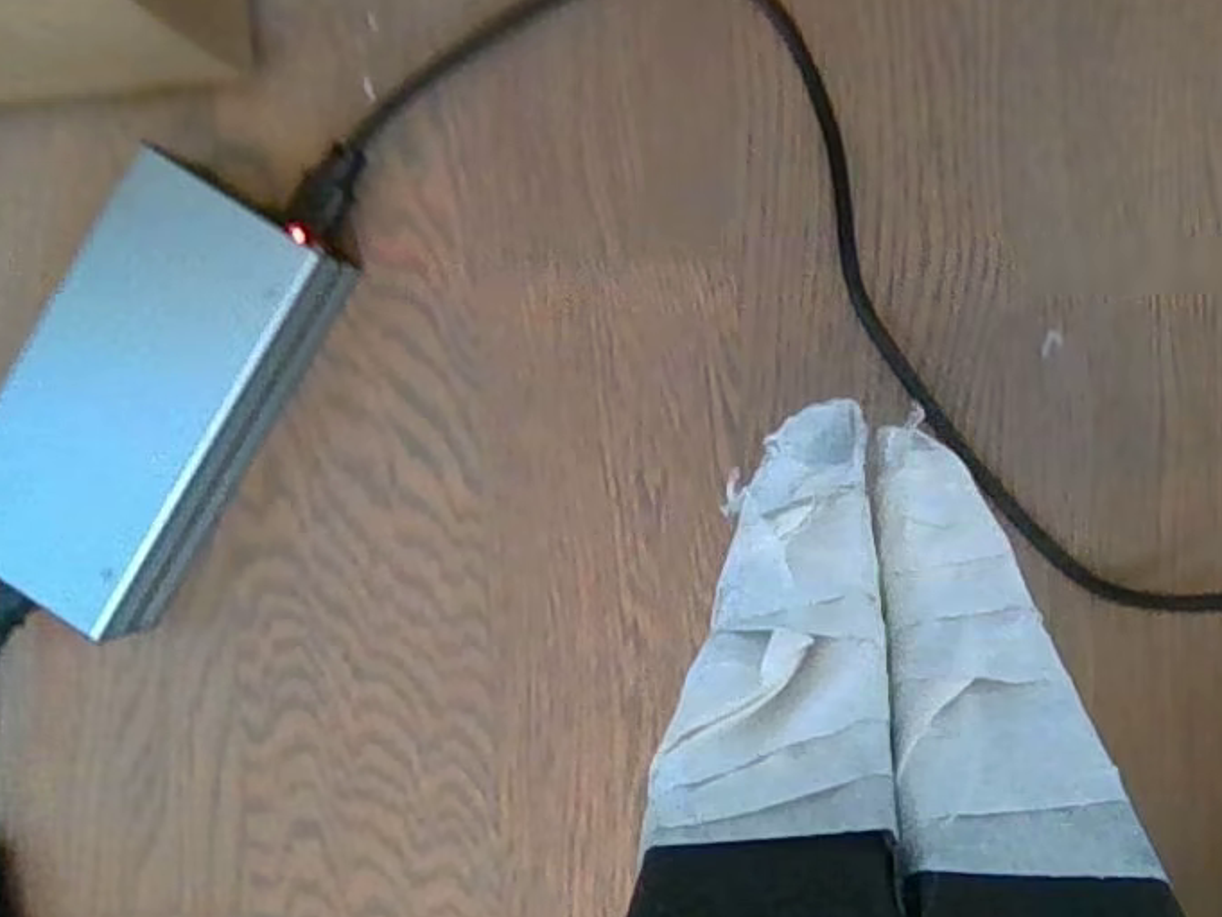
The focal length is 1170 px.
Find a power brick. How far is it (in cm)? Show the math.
Pixel: (133, 392)
Opposite edges: (25, 597), (251, 207)
Size in the image = sqrt((251 - 25)^2 + (597 - 207)^2) = 451 px
Real size: about 21.9 cm
Depth = focal length * real size / size in the image = 1170 * 21.9 / 451 = 56.8 cm
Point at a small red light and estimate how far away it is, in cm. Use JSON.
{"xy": [298, 232], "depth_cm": 55.5}
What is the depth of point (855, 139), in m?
0.584
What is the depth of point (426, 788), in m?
0.607
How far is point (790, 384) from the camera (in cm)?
58.8
